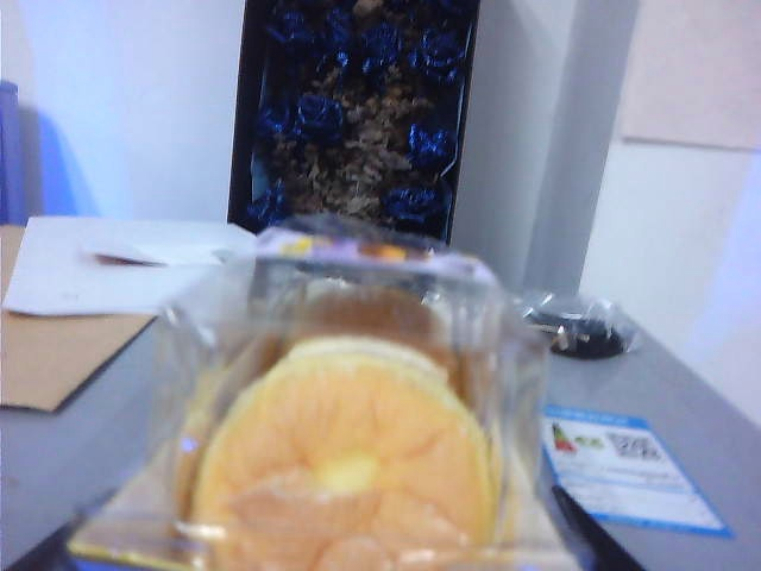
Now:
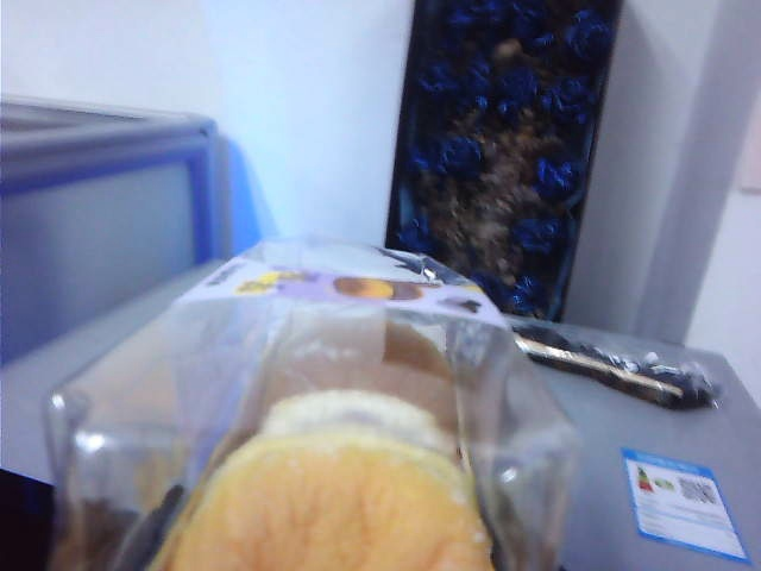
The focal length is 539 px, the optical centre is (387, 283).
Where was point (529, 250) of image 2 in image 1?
[403, 221]
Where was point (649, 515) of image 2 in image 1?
[578, 484]
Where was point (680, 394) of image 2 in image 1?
[587, 338]
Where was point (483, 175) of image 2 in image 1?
[348, 142]
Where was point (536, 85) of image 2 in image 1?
[401, 40]
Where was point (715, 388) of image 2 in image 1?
[625, 331]
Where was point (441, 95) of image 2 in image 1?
[295, 49]
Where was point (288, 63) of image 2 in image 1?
[113, 20]
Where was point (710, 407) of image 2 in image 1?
[622, 352]
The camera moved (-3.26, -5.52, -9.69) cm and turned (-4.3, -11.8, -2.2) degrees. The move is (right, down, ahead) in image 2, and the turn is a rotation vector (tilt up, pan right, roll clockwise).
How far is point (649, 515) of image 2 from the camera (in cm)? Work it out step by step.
Match in image 1: (578, 484)
Lens distortion: small
Corrected for the turn = (578, 484) rotated by (4.3, 11.8, 2.2) degrees = (699, 466)
Parallax in x = 699 − 649 = 50 px
Pixels from centre = 699 − 387 = 312 px
Depth = (focal length × move right − pixels from centre × move ahead) ÷ parallax = (539 × (-3.26) − 312 × (-9.69)) ÷ 50 = (-1757.14 − (-3023.28)) ÷ 50 = 1266.14 ÷ 50 = 25.3 cm
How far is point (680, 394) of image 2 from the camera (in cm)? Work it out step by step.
Match in image 1: (587, 338)
Lens distortion: small
Corrected for the turn = (587, 338) rotated by (4.3, 11.8, 2.2) degrees = (722, 312)
Parallax in y = 312 − 394 = -82 px
Pixels from centre = 312 − 283 = 29 px
Depth = (focal length × move down − pixels from centre × move ahead) ÷ parallax = (539 × (-5.52) − 29 × (-9.69)) ÷ (-82) = (-2975.28 − (-281.01)) ÷ (-82) = -2694.27 ÷ (-82) = 32.9 cm
